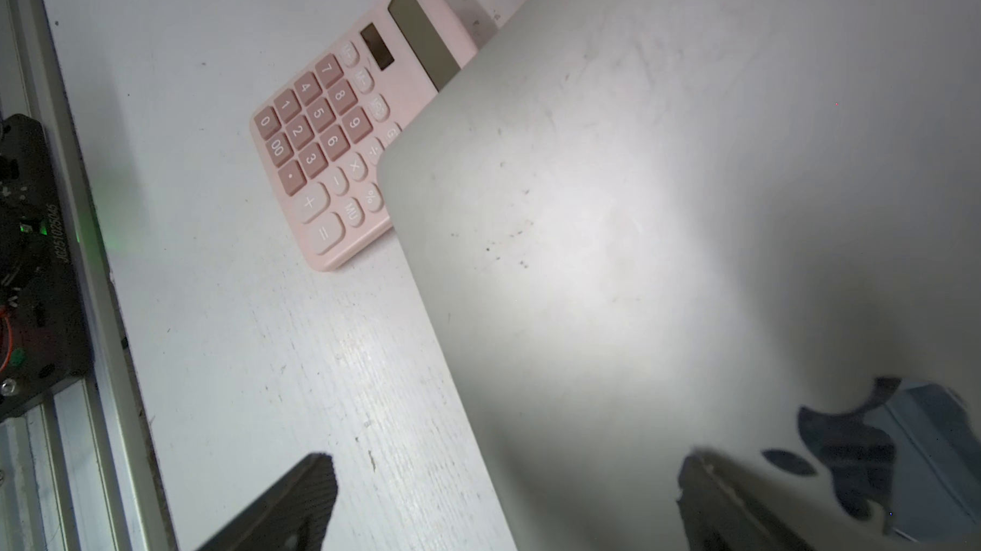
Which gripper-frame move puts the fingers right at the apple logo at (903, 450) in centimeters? Right 8.5 cm / up 2.1 cm / back 0.9 cm.
